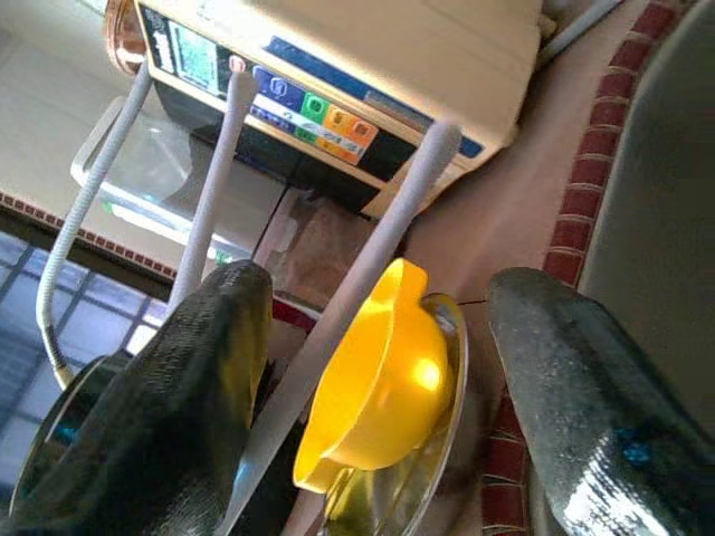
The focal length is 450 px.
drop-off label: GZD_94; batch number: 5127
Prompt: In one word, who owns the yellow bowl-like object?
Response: Unknown

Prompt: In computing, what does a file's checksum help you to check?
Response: It helps you check whether the file's data has been changed or corrupted.

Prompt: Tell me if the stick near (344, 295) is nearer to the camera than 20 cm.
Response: Yes

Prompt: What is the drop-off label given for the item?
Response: GZD_94

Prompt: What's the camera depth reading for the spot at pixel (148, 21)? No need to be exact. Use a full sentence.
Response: The distance between the lens and the spot at pixel (148, 21) is 32 cm.

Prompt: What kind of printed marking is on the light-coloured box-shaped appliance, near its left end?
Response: It has a square code printed on it that looks like a QR code.

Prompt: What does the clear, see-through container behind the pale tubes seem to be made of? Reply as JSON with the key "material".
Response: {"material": "plastic or glass"}

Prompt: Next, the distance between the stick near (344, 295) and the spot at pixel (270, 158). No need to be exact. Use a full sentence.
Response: The distance of the stick near (344, 295) from the spot at pixel (270, 158) is about 39 cm.

